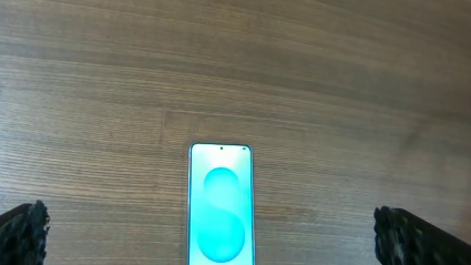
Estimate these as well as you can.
<question>How much distance separates the camera from the phone? Round it.</question>
<answer>The range from the camera to the phone is 15 inches.</answer>
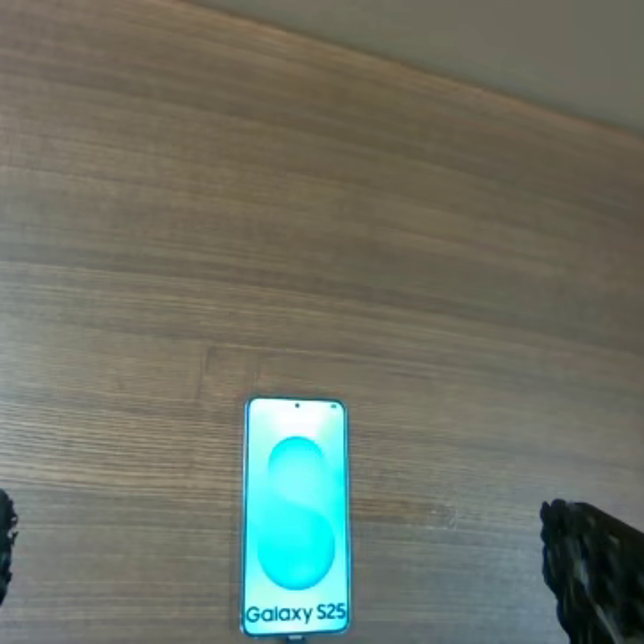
<question>How much distance separates the camera from the phone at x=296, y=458? Round it.</question>
<answer>The range from the camera to the phone is 15 inches.</answer>
